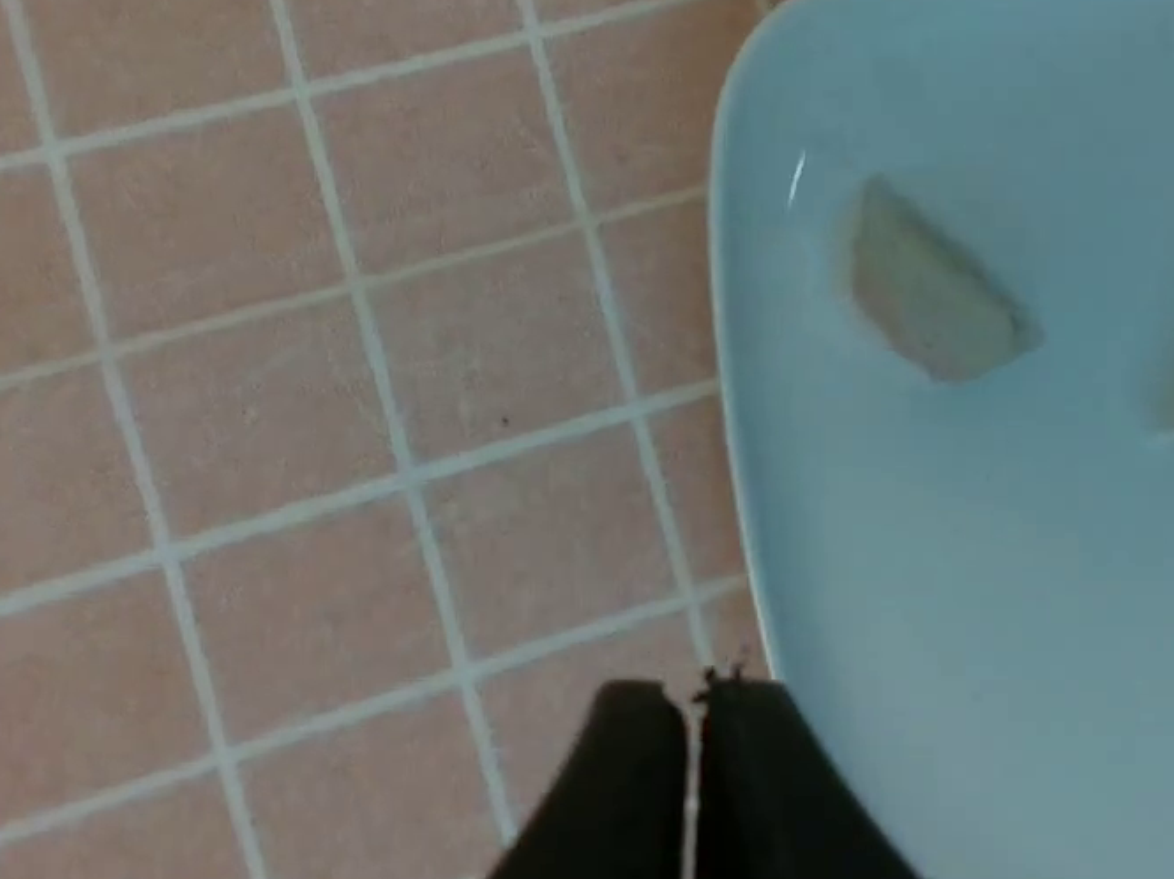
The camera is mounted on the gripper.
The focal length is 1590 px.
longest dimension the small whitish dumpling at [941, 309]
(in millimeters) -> Tip to tip, the small whitish dumpling at [941, 309] measures about 43 millimeters.
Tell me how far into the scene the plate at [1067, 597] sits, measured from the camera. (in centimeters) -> The depth of the plate at [1067, 597] is 33.7 centimeters.
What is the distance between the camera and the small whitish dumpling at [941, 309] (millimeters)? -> Measured from the camera, the small whitish dumpling at [941, 309] is 330 millimeters away.
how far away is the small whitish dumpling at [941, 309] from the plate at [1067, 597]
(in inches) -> Straight-line distance, the plate at [1067, 597] to the small whitish dumpling at [941, 309]: 2.6 inches.
